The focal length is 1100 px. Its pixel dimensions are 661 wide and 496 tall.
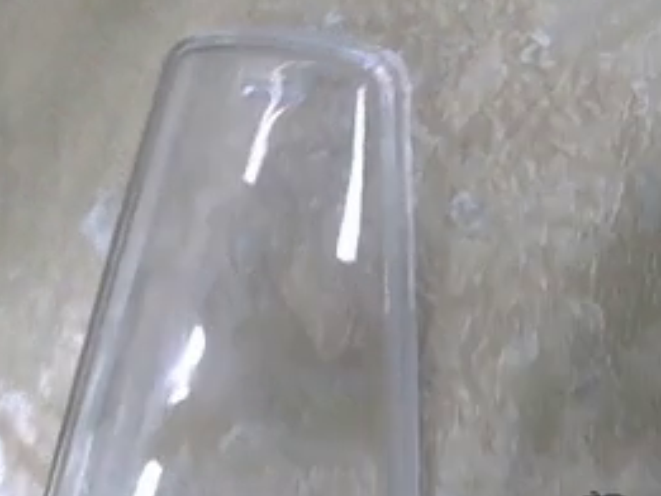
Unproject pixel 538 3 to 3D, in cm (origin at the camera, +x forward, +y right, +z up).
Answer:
(17.0, 3.1, 3.7)

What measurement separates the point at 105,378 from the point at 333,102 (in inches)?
2.51

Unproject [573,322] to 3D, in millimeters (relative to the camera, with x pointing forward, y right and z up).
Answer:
(172, 37, -12)

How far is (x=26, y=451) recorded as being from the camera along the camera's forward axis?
0.200 metres

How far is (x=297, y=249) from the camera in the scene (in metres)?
0.183

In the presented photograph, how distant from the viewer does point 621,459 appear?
0.560 feet

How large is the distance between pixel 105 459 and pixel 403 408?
0.056 m

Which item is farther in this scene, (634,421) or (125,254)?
(125,254)

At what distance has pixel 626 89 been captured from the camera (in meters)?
0.167

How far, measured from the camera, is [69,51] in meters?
0.193

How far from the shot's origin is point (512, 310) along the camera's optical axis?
0.174 m

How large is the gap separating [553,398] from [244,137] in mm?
66

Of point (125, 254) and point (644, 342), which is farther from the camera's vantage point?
point (125, 254)

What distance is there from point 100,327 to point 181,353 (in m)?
0.016

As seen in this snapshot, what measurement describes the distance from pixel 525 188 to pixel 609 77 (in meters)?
0.021

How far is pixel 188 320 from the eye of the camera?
0.622 feet

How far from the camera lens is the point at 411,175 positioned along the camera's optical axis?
177 millimetres

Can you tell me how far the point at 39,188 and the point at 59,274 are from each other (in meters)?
0.016

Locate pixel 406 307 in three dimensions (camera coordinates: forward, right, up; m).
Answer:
(0.179, 0.012, -0.010)

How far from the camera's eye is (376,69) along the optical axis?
178 mm
